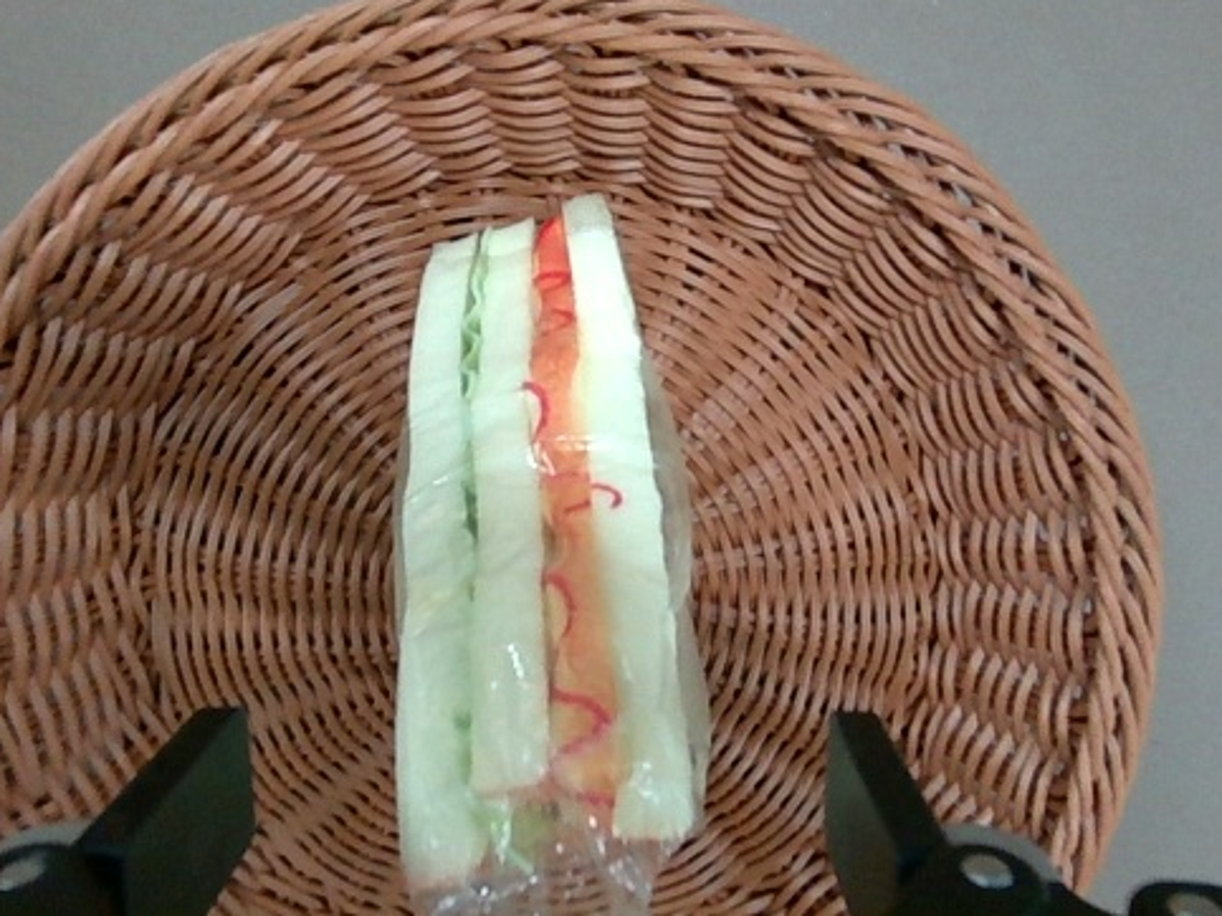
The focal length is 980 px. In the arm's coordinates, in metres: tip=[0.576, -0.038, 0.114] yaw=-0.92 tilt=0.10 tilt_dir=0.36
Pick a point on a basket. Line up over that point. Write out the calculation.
Basket: pixel (919, 375)
Going straight down, the gripper lands at: (546, 727)
Offset right in the image ≈ 0.095 m
Offset up in the image ≈ 0.054 m
Image right, in the arm's axes = (cos(yaw), sin(yaw)) = (cos(-0.92), sin(-0.92)) = (0.606, -0.796)
Image up, in the arm's axes = (-sin(yaw), cos(yaw)) = (0.796, 0.606)
Move = offset right * image right + offset up * image up = 0.095 * (0.606, -0.796) + 0.054 * (0.796, 0.606) = (0.101, -0.043) m
Target = tip + move = (0.576, -0.038) + (0.101, -0.043) = (0.677, -0.081) m
Distance to move = sqrt(0.101^2 + (-0.043)^2) = 0.110 m
Lined up before moving (within 0.02 m)? 0.110 >= 0.02, so no
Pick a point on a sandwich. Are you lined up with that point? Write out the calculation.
Sandwich: pixel (540, 575)
Going straight down, the gripper lands at: (546, 727)
Offset right in the image ≈ -0.001 m
Offset up in the image ≈ 0.023 m
Image right, in the arm's axes = (cos(yaw), sin(yaw)) = (cos(-0.92), sin(-0.92)) = (0.606, -0.796)
Image up, in the arm's axes = (-sin(yaw), cos(yaw)) = (0.796, 0.606)
Move = offset right * image right + offset up * image up = -0.001 * (0.606, -0.796) + 0.023 * (0.796, 0.606) = (0.018, 0.015) m
Target = tip + move = (0.576, -0.038) + (0.018, 0.015) = (0.594, -0.023) m
Distance to move = sqrt(0.018^2 + 0.015^2) = 0.023 m
Lined up (within 0.02 m)? 0.023 >= 0.02, so no
